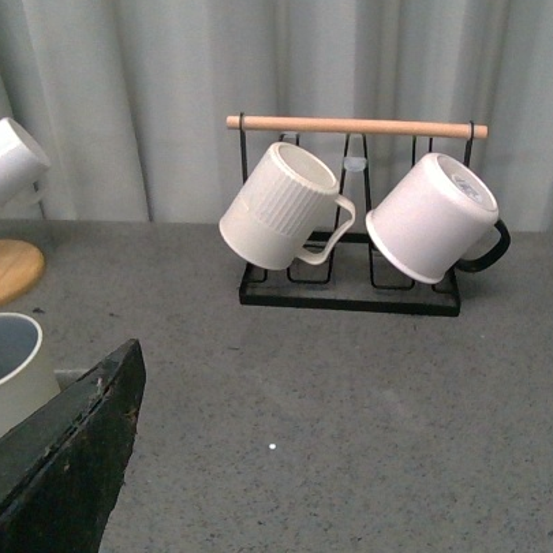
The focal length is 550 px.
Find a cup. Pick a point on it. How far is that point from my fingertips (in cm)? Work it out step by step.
Where the fingertips would meet: pixel (355, 354), depth ~ 10.0 cm
Cup: pixel (288, 194), depth ~ 48.7 cm
Ahead = object depth - fingertip depth = 48.7 - 10.0 = 38.7 cm
Right of the fingertips ~ -2.9 cm
Down from the fingertips ~ -5.6 cm
Straight-line distance = sqrt(ahead**2 + right**2 + down**2) = sqrt(38.7**2 + (-2.9)**2 + (-5.6)**2) = 39.2 cm
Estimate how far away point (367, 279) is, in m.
0.597
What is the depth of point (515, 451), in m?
0.410
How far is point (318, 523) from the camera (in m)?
0.363
